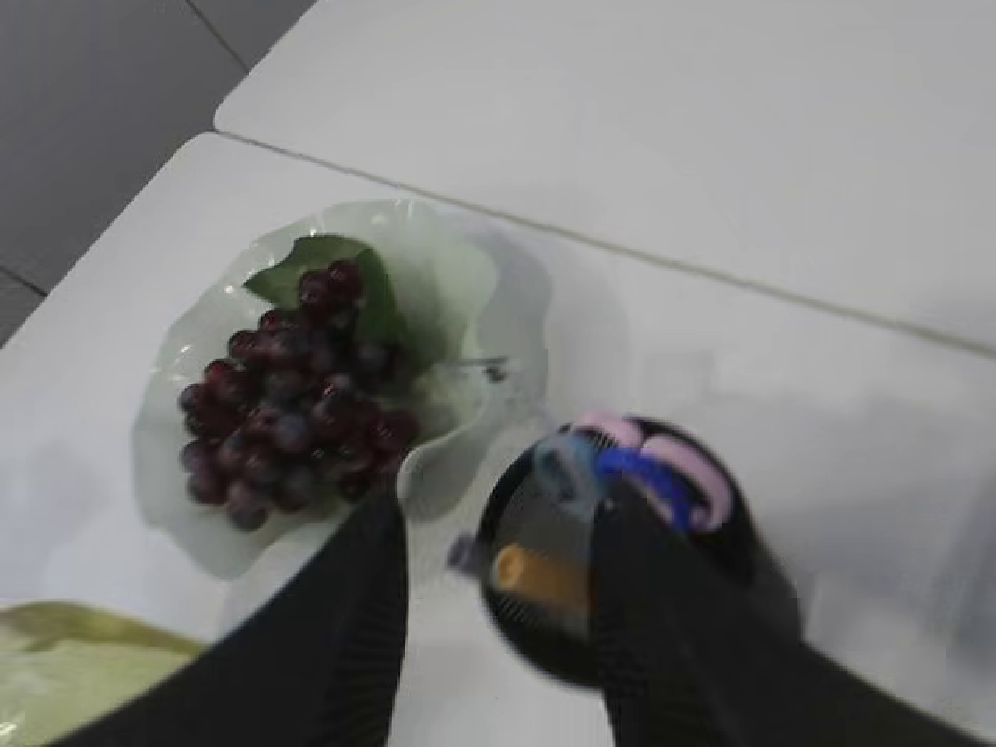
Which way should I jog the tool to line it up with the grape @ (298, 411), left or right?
Left.
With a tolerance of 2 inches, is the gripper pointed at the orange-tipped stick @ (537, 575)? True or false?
False.
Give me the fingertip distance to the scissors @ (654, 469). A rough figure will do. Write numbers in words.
Four inches.
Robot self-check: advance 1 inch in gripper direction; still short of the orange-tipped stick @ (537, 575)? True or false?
True.
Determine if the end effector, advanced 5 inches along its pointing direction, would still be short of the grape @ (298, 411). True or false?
True.
